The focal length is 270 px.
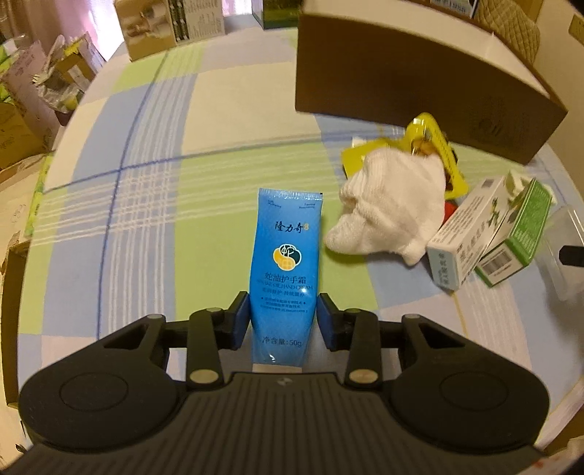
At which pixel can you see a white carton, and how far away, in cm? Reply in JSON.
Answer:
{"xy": [464, 238], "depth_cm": 16.3}

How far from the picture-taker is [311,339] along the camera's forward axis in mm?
175

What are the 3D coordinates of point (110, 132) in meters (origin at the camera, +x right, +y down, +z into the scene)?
(-0.222, -0.128, 0.278)

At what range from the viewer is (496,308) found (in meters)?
0.18

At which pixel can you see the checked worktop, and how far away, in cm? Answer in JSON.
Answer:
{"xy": [153, 205], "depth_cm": 22.8}

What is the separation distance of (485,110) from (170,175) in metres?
0.34

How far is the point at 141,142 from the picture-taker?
26.6 cm

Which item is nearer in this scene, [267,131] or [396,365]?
[396,365]

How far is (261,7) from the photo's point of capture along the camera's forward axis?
37.1 cm

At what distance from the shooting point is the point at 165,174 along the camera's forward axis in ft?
0.80

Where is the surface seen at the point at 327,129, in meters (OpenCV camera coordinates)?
(0.046, -0.110, 0.272)

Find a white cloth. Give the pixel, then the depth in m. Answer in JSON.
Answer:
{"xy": [392, 216], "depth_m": 0.158}

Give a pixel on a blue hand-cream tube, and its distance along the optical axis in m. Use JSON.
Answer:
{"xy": [285, 263], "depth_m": 0.158}

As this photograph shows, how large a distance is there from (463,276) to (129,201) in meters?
0.29

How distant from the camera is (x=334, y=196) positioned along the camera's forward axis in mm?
233

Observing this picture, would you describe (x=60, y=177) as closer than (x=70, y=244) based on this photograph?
No

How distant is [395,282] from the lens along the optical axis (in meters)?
0.20

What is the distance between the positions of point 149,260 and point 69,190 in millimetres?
157

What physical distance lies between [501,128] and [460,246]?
0.20 meters

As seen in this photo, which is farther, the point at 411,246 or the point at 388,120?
the point at 388,120

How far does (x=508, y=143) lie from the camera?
0.24m
